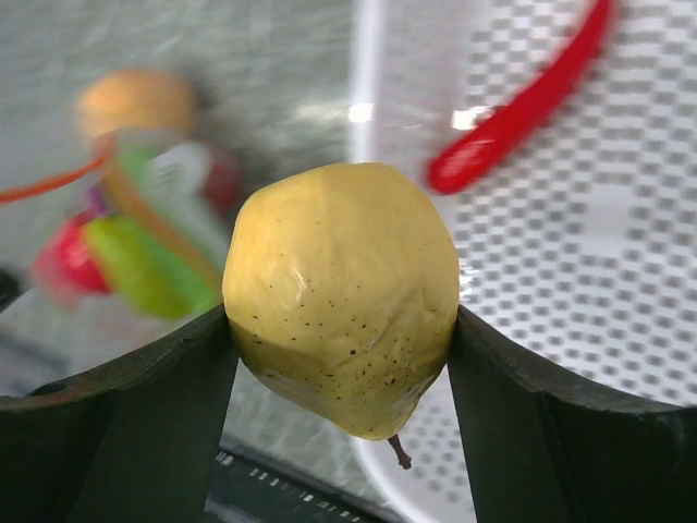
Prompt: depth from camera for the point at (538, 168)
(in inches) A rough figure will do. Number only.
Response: 10

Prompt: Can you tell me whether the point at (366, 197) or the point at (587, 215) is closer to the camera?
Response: point at (366, 197)

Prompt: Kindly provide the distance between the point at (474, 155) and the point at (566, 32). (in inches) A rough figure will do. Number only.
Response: 3

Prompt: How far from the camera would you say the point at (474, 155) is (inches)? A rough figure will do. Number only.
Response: 9

